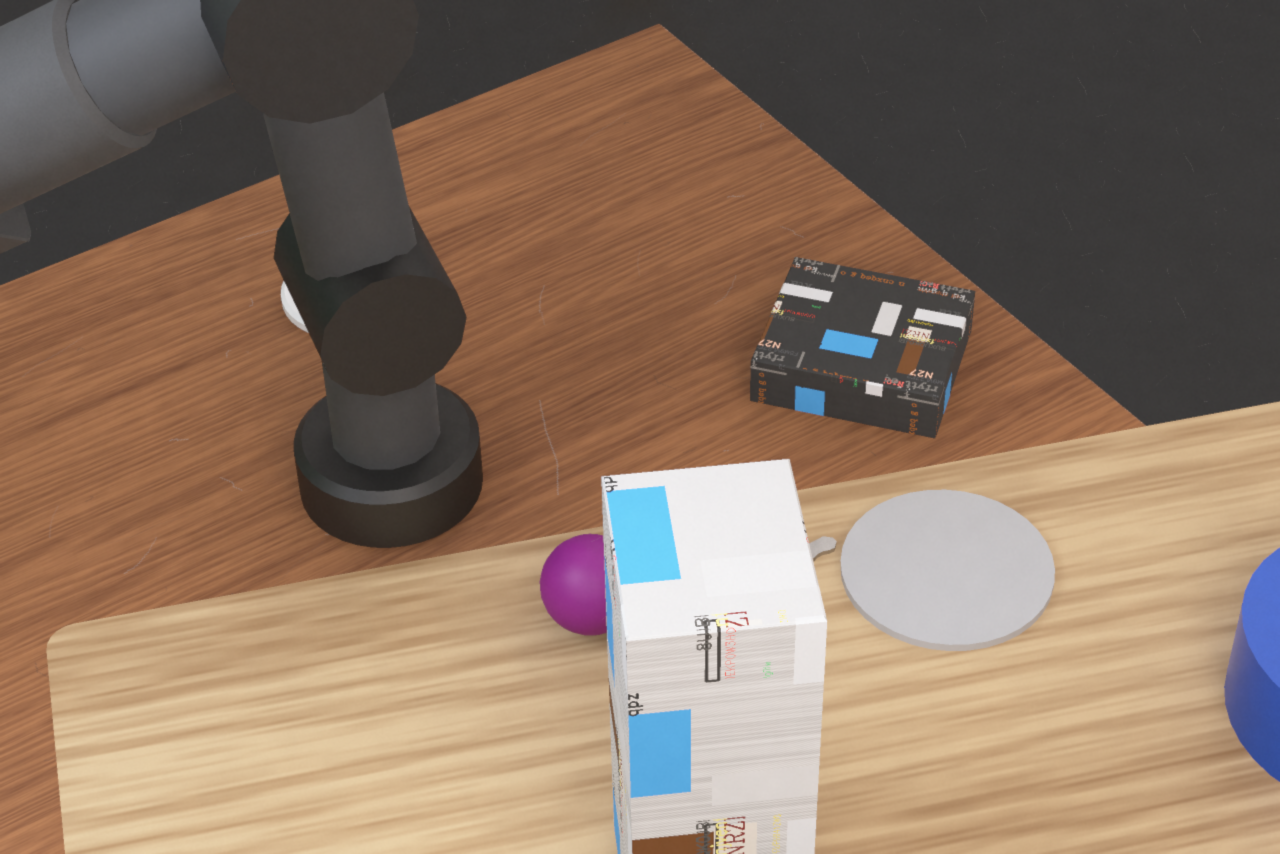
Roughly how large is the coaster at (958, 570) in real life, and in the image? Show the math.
True span ≈ 9.2 cm
Opposite edges: (841, 570), (1054, 570)
Span in pixels = 1054 − 841 = 213 px
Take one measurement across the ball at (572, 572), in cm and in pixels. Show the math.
True span ≈ 3.9 cm
Opposite edges: (571, 538), (574, 632)
Span in pixels = √((574 − 571)² + (632 − 538)²) = 94 px
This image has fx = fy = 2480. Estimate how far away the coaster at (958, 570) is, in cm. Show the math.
Distance = focal length × true span ÷ span in pixels = 2480 × 9.2 ÷ 213 = 107.1 cm
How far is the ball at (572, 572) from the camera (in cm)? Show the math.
Distance = focal length × true span ÷ span in pixels = 2480 × 3.9 ÷ 94 = 102.9 cm
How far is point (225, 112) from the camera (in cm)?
282.0
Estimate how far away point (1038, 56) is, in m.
2.88
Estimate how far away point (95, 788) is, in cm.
99.7
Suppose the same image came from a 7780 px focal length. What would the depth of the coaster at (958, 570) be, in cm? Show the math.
Distance = focal length × true span ÷ span in pixels = 7780 × 9.2 ÷ 213 = 336.0 cm
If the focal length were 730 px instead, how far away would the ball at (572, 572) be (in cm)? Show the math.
Distance = focal length × true span ÷ span in pixels = 730 × 3.9 ÷ 94 = 30.3 cm
